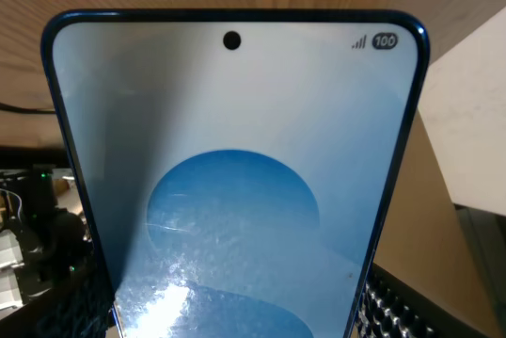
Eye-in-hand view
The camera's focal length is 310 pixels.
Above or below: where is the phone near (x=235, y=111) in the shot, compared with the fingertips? above
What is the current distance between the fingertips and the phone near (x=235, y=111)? 5.5 cm
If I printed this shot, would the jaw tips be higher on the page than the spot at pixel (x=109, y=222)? no
